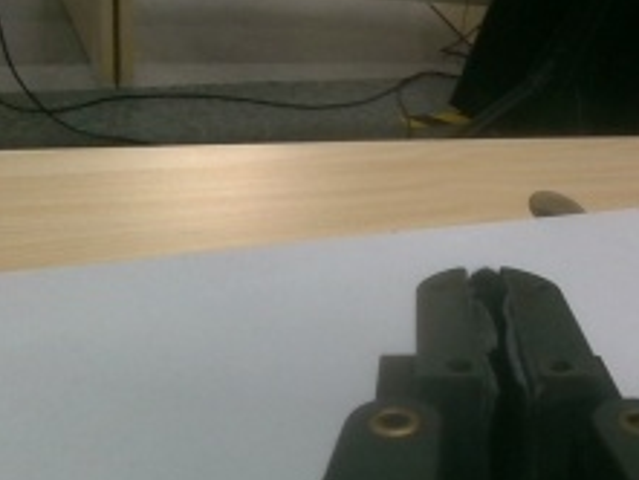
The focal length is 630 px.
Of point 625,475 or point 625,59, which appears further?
point 625,59

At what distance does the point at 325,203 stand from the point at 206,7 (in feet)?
5.327

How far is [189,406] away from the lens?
0.243m

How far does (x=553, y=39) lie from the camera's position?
1.377 meters

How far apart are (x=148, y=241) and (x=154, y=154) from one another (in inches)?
2.61

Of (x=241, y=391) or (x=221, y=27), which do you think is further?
(x=221, y=27)

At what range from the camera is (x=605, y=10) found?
1.264 metres

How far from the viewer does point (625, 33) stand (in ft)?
4.349

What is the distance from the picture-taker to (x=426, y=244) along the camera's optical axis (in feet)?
1.104

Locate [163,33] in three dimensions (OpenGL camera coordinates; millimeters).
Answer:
(-381, 517, -1701)

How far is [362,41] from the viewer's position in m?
1.930

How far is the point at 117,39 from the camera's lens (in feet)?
4.690

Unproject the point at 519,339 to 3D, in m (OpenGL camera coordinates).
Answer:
(0.028, -0.014, -0.086)

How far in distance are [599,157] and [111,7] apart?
45.55 inches

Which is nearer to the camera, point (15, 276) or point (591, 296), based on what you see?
point (15, 276)

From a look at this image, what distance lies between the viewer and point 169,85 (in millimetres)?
1554

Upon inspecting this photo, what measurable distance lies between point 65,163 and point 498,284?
29.3 cm

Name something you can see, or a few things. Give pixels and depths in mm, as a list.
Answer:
- wooden strip (244, 198): 364 mm
